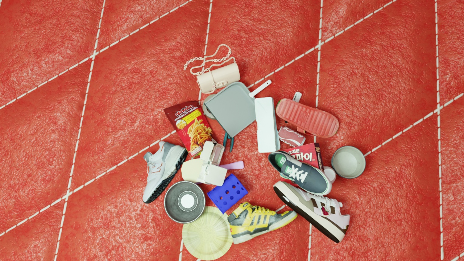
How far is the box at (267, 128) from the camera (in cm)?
119.0
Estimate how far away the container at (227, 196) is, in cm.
116.1
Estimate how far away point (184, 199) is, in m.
1.139
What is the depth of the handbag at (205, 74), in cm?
124.7
